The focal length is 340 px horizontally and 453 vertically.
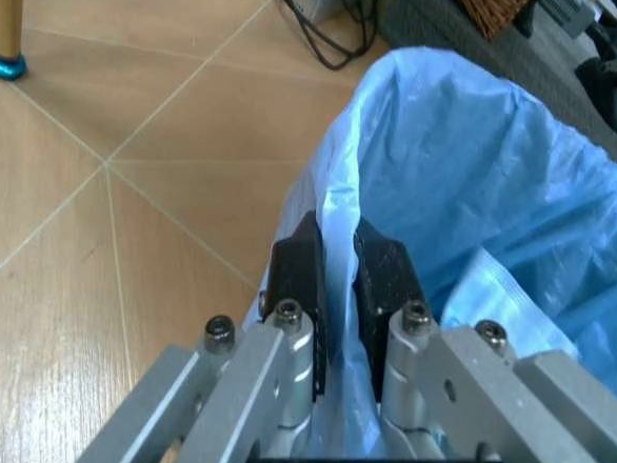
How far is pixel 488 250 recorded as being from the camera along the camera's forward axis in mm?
209

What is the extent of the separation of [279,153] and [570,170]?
0.347 metres

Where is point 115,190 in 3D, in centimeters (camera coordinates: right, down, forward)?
(-19.5, -3.1, 34.1)

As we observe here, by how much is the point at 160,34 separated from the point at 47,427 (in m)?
0.378

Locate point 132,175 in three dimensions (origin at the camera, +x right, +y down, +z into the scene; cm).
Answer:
(-18.6, -4.5, 35.7)

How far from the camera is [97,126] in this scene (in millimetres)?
362

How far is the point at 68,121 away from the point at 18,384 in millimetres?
202

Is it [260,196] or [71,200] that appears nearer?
[71,200]

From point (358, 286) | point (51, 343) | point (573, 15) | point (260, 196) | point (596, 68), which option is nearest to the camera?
point (358, 286)

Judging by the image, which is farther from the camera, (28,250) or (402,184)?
(28,250)

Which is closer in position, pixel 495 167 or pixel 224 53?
pixel 495 167

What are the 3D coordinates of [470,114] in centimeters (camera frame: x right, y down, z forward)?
(7.6, -4.1, 15.9)

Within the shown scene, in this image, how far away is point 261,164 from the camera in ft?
1.465

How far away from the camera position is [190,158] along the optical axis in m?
0.399

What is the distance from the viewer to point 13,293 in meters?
0.268

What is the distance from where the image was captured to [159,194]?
0.362 m

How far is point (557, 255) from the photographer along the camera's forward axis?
194mm

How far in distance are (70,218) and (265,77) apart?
315 mm

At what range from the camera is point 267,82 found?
20.52 inches

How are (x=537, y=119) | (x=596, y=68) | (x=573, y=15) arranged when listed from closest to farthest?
(x=537, y=119) < (x=596, y=68) < (x=573, y=15)

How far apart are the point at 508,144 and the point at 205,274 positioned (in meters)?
0.279

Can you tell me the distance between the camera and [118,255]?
317 mm
